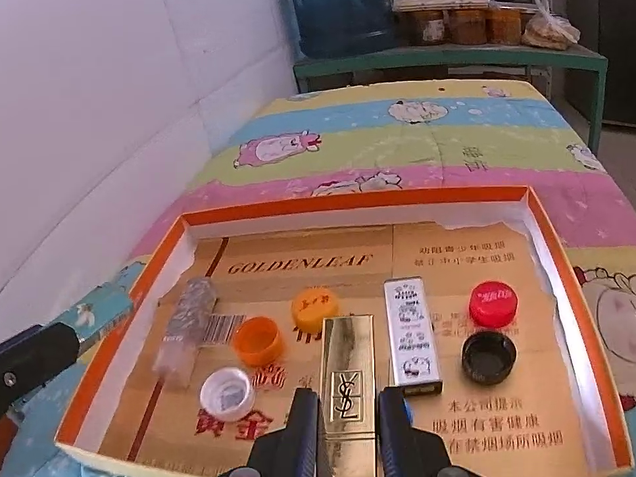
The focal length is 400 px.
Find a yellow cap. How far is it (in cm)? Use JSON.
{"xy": [316, 302], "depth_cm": 25.2}
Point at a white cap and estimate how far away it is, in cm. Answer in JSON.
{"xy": [228, 395], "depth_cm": 21.9}
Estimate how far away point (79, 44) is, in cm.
27.4
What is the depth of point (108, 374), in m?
0.232
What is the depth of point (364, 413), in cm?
11.6
